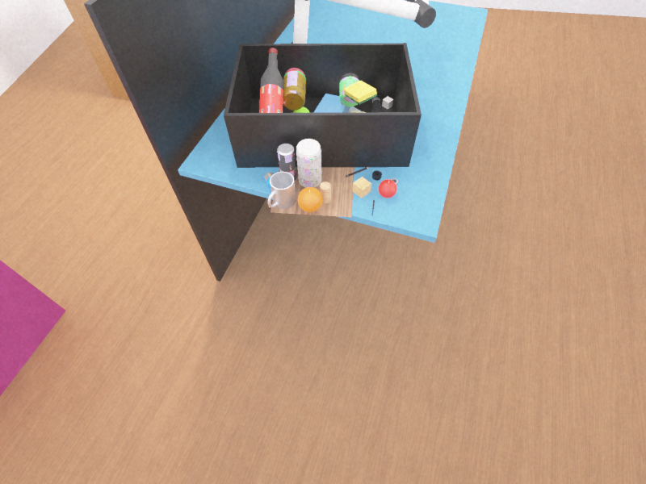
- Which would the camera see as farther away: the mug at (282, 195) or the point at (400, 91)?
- The point at (400, 91)
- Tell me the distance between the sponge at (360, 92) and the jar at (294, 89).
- 0.7 feet
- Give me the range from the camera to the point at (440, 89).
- 5.3 feet
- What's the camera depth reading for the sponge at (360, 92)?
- 4.3 feet
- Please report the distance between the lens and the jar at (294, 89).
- 4.3 feet
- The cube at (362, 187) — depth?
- 4.2 feet
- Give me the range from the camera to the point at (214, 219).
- 5.9 feet
